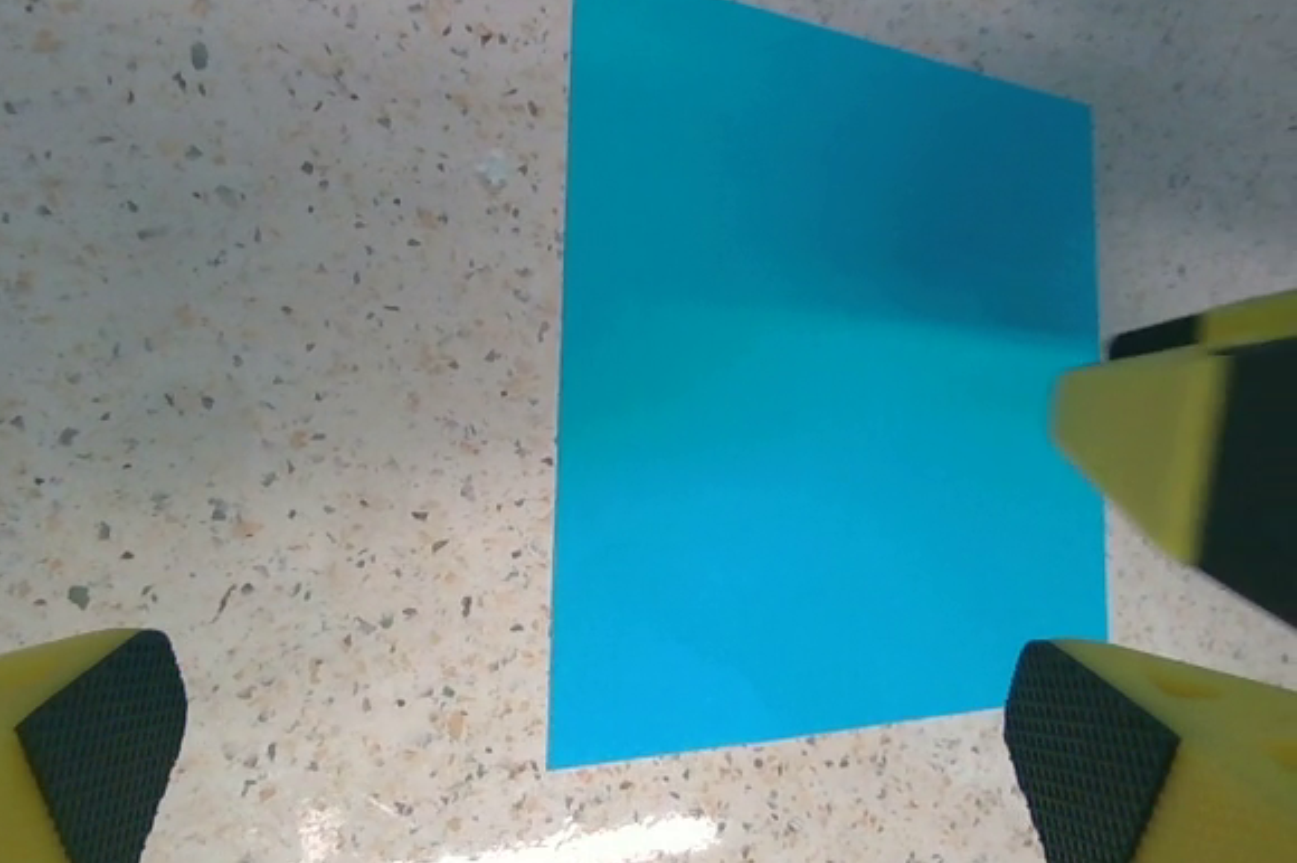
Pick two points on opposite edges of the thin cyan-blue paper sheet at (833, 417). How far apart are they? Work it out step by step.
Physical span: about 18.8 cm
Edges: (824, 729), (846, 36)
Span in pixels = sqrt((846 - 824)^2 + (729 - 36)^2) = 693 px
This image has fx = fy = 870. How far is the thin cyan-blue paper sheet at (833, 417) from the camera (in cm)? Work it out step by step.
Distance = focal length * physical span / span in pixels = 870 * 18.8 / 693 = 23.6 cm
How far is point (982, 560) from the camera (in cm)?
25.1
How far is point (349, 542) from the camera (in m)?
0.177
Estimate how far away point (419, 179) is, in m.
0.189
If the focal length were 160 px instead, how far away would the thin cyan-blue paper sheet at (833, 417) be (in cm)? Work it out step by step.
Distance = focal length * physical span / span in pixels = 160 * 18.8 / 693 = 4.3 cm
